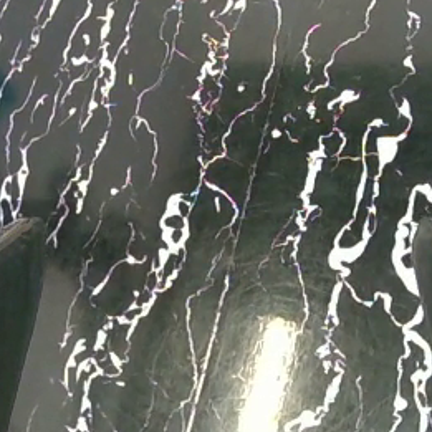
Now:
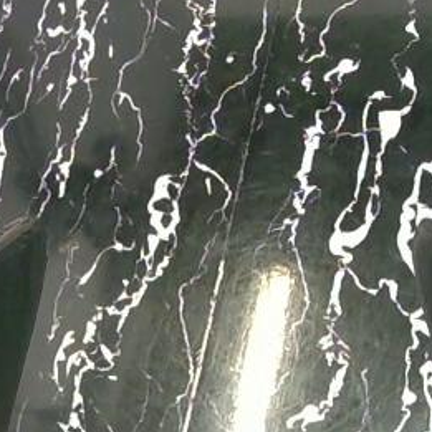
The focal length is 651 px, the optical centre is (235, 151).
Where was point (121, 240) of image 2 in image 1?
[133, 254]
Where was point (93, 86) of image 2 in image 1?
[112, 111]
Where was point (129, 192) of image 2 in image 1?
[143, 209]
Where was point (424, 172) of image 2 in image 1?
[418, 194]
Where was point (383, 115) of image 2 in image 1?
[381, 140]
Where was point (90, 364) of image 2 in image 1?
[99, 371]
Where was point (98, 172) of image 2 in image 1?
[114, 190]
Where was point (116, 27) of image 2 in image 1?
[136, 57]
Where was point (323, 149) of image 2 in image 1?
[325, 171]
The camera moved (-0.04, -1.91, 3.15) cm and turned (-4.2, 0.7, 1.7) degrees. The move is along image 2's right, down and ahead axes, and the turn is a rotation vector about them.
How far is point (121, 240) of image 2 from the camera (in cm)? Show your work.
Same point in image 1: (133, 254)
Lens distortion: small
Corrected for the turn = (133, 254) rotated by (4.2, -0.7, -1.7) degrees = (128, 209)
Shift in y = 209 - 240 = -31 px
Pixels from centre = 209 - 151 = 58 px
Depth = (focal length · move down - pixels from centre · move ahead) / shift = (651 · (-1.91) - 58 · 3.15) / (-31) = (-1243.41 - 182.7) / (-31) = -1426.11 / (-31) = 46.0 cm
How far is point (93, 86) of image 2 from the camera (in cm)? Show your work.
Same point in image 1: (112, 111)
Lens distortion: small
Corrected for the turn = (112, 111) rotated by (4.2, -0.7, -1.7) degrees = (101, 66)
Shift in y = 66 - 86 = -20 px
Pixels from centre = 66 - 151 = -85 px
Depth = (focal length · move down - pixels from centre · move ahead) / shift = (651 · (-1.91) - (-85) · 3.15) / (-20) = (-1243.41 - (-267.75)) / (-20) = -975.66 / (-20) = 48.8 cm
